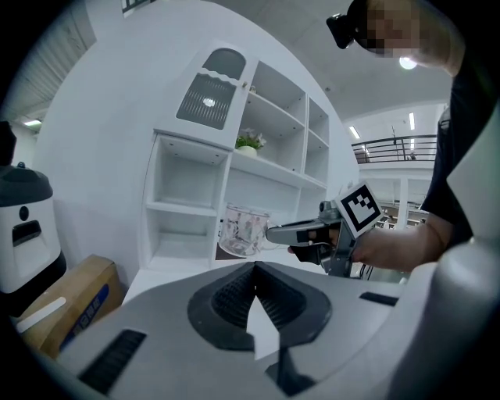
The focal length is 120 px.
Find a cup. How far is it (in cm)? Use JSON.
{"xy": [244, 230], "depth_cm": 19.2}
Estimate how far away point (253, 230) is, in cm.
19.5
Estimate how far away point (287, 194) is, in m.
0.92
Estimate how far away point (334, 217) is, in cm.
16.1
